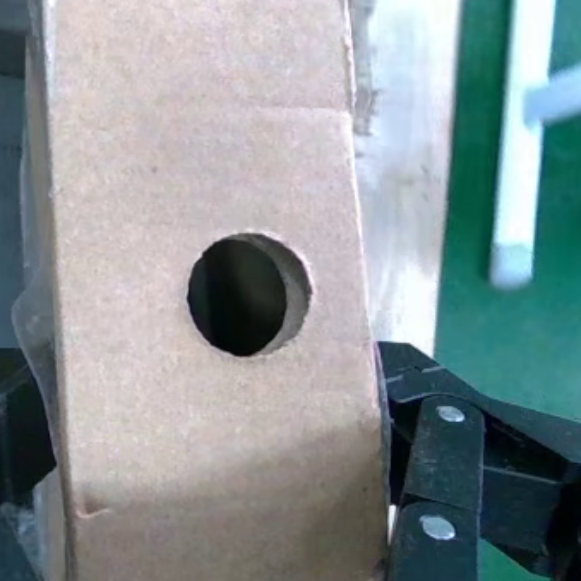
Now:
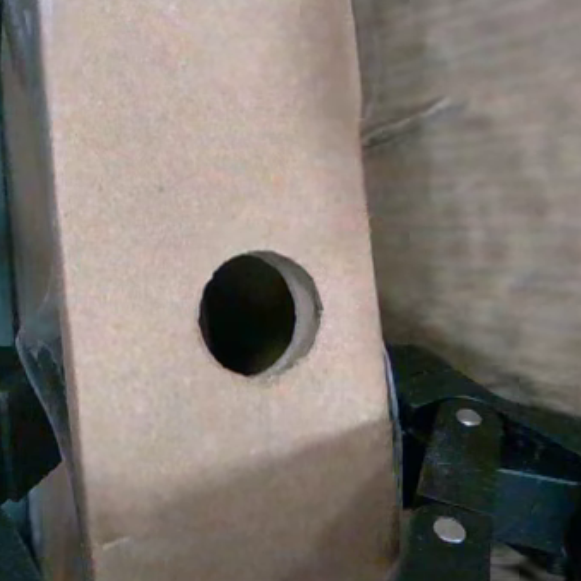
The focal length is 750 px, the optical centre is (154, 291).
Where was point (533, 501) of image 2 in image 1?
on the gripper
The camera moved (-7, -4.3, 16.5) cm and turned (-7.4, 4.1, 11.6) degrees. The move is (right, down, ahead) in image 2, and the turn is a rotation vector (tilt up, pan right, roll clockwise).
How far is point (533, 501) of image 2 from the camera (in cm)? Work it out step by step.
Match in image 1: it moves with the camera, so can't triangulate
Depth ≈ 11.0 cm
